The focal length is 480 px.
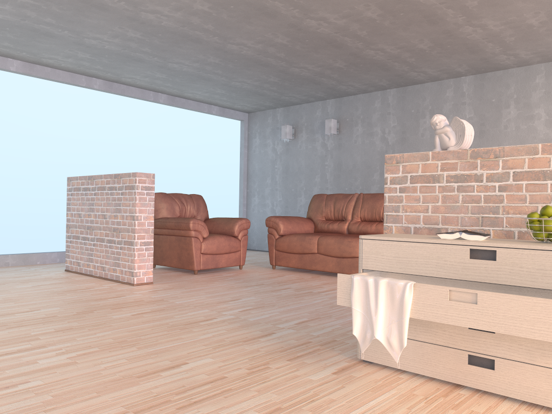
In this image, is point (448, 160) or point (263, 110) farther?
point (263, 110)

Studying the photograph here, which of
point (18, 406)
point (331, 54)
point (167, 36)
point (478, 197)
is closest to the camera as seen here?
point (18, 406)

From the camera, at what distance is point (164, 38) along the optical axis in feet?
16.1

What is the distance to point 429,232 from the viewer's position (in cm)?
255

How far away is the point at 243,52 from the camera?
528 centimetres

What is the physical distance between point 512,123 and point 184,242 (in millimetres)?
4095

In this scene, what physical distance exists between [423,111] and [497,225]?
4427 millimetres

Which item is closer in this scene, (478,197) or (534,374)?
(534,374)

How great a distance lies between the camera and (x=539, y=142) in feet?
18.0

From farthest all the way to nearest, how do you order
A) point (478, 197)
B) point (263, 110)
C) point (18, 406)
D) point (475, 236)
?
point (263, 110) > point (478, 197) > point (475, 236) > point (18, 406)

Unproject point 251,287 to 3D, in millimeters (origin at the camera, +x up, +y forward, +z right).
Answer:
(-754, 4470, -229)

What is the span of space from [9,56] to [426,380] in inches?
226

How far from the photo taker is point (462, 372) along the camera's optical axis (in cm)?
197

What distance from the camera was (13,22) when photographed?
4.55m

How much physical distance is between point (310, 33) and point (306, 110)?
10.1ft

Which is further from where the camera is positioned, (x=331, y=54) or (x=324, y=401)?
(x=331, y=54)

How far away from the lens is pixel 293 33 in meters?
4.70

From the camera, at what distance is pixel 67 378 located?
203cm

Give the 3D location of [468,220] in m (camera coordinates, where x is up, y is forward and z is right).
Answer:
(-0.07, 2.42, 0.97)

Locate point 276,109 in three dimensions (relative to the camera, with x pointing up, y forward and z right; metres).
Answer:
(1.67, 8.20, 0.01)

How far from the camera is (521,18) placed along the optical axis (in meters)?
4.25

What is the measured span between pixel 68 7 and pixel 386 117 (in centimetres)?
431

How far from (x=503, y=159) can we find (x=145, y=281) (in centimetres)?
335
